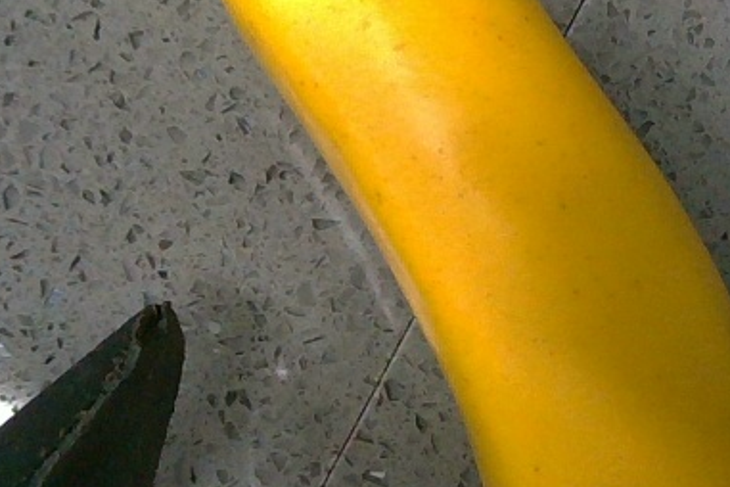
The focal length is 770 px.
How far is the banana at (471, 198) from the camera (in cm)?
9.0
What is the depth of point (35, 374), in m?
0.109
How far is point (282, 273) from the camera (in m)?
0.116
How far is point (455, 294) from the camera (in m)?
0.083
